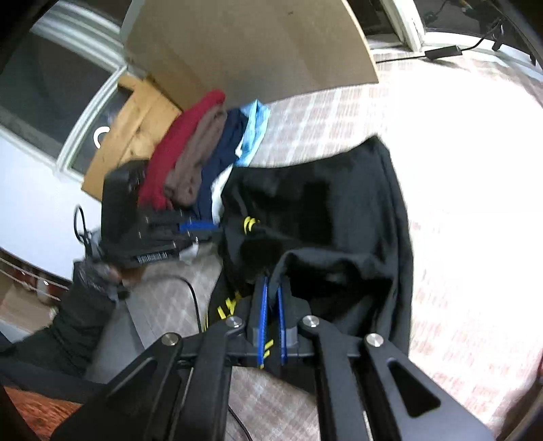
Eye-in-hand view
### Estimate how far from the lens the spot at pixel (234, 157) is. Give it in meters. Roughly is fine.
0.35 m.

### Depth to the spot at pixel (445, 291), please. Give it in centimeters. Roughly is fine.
13 cm.

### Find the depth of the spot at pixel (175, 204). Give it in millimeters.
302 mm.

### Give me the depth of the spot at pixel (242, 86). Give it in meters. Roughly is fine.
0.37 m.

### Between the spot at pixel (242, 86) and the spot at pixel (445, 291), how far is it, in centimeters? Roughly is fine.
48 cm.

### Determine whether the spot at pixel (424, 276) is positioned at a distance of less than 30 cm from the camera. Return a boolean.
True

